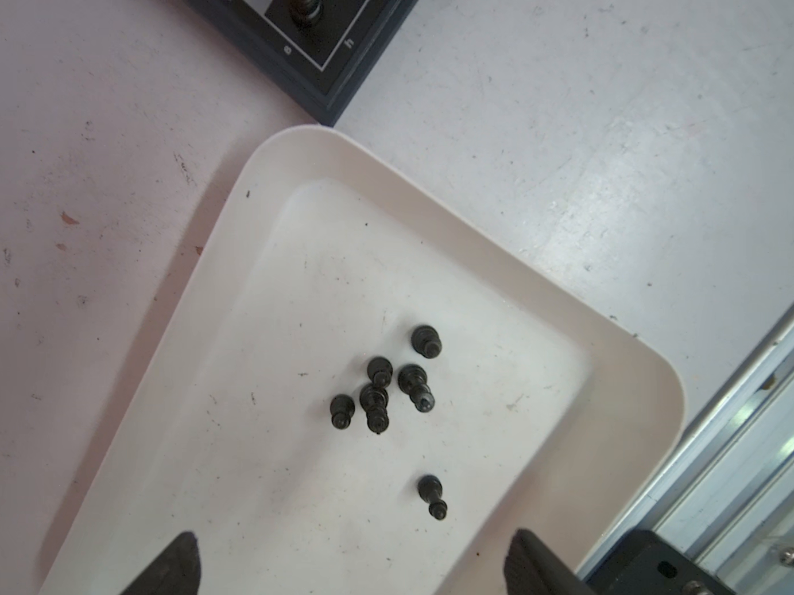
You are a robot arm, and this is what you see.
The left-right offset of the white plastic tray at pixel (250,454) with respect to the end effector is 0.048 meters left.
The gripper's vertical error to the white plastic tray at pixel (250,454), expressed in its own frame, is 0.046 meters down.
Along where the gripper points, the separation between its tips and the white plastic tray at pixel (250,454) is 0.087 meters.
